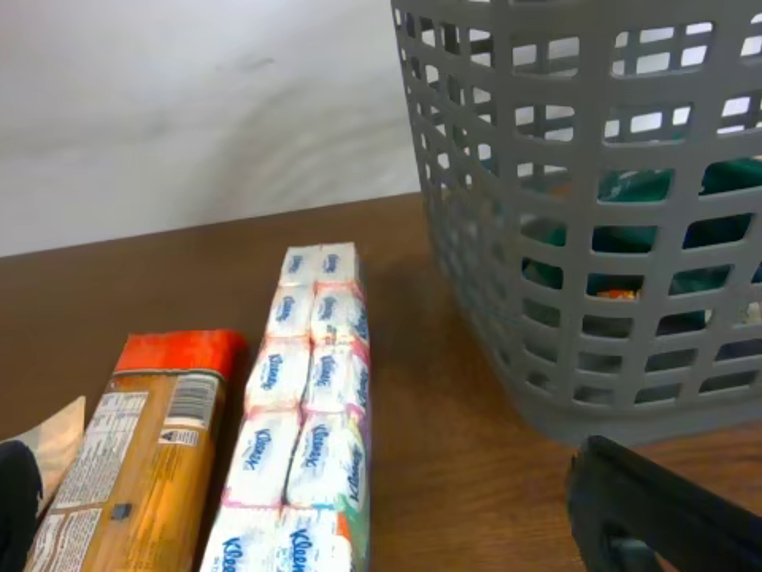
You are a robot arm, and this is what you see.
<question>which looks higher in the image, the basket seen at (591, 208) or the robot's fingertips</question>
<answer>the basket seen at (591, 208)</answer>
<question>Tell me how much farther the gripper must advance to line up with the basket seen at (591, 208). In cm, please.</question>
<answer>10.7 centimeters</answer>
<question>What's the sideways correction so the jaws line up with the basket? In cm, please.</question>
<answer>9.8 centimeters right</answer>
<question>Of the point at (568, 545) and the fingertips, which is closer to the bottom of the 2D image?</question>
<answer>the point at (568, 545)</answer>
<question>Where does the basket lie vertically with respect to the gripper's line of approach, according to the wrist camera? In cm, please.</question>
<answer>1.6 centimeters up</answer>
